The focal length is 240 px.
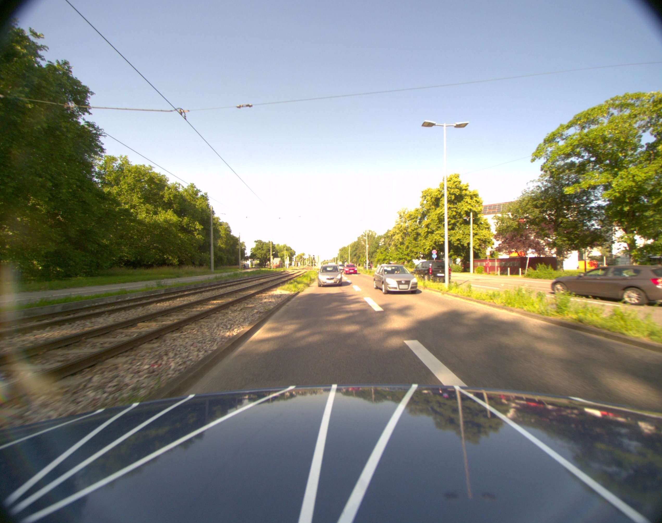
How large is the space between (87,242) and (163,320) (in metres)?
26.3

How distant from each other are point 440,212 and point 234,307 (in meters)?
38.3

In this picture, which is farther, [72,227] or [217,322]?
[72,227]

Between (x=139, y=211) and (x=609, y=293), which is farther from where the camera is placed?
(x=139, y=211)

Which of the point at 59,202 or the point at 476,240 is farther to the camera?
the point at 476,240

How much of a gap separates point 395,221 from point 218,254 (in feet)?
161

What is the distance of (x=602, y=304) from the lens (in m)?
9.23

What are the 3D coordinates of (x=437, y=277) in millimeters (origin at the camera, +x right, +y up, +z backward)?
(7670, -1133, -16792)

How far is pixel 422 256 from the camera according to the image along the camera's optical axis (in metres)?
57.6

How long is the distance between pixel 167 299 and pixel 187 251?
136ft

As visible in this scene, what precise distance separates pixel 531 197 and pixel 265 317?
24918 mm

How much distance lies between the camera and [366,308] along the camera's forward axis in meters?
8.86

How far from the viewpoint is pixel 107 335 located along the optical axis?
5.39 metres

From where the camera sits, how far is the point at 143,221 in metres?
40.0

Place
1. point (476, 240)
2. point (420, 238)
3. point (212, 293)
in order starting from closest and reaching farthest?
point (212, 293) → point (476, 240) → point (420, 238)

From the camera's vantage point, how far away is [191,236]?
50.9 meters

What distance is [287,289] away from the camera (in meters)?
13.3

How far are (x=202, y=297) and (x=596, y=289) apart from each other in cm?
1728

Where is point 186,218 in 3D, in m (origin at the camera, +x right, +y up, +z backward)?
(-30.16, 8.83, -50.57)

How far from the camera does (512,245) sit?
43.5 meters

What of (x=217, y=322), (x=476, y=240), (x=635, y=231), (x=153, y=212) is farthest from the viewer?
(x=153, y=212)

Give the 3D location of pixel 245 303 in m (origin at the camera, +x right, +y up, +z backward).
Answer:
(-3.51, -1.73, -9.86)

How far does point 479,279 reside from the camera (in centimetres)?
2494
